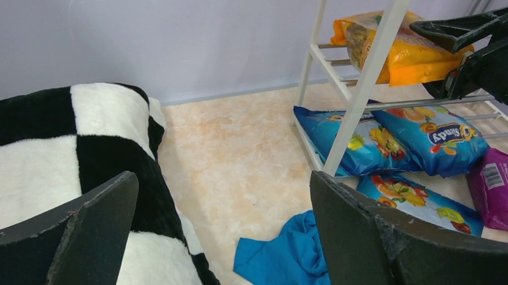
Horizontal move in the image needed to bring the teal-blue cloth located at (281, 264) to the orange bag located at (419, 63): right.
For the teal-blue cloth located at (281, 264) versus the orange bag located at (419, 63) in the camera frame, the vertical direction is down.
